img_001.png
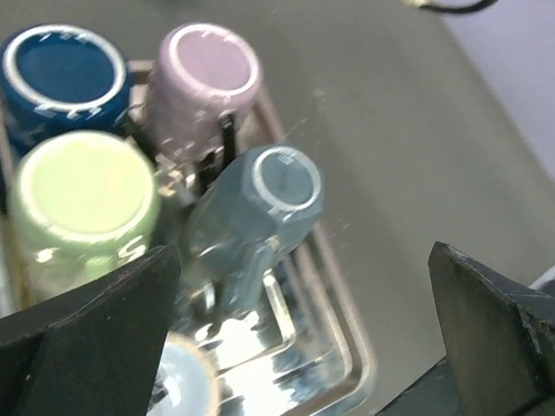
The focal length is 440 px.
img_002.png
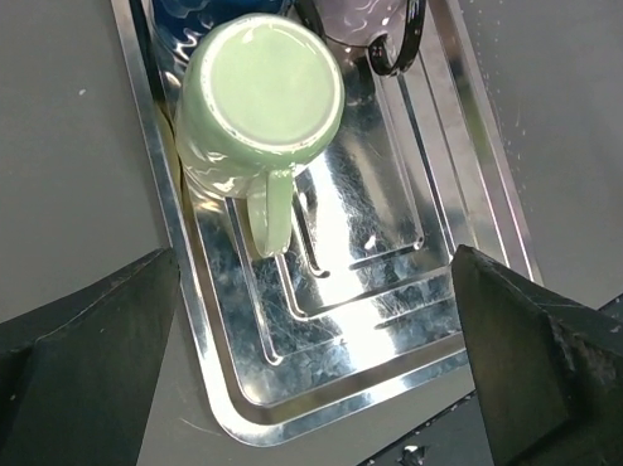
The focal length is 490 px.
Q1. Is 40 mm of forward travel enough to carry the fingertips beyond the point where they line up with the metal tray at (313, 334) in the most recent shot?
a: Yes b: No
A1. b

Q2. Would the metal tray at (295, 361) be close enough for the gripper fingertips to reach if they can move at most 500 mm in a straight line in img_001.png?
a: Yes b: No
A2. a

